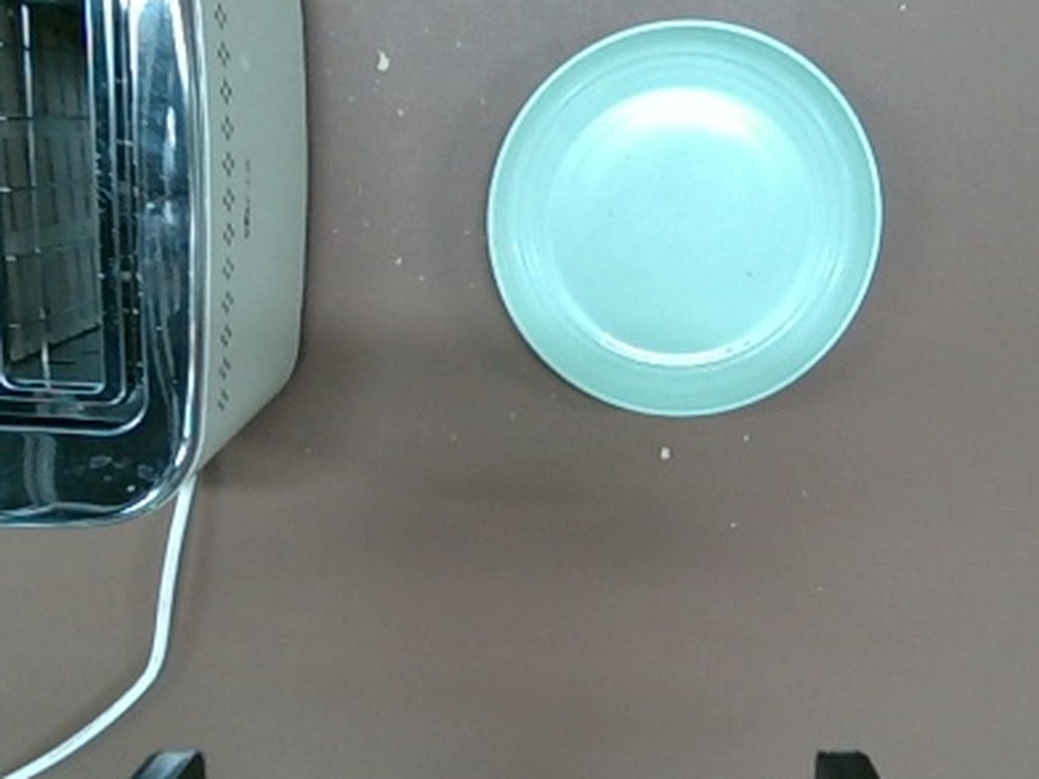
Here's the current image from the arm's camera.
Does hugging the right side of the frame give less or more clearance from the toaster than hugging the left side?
More.

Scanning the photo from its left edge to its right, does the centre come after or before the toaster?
After.

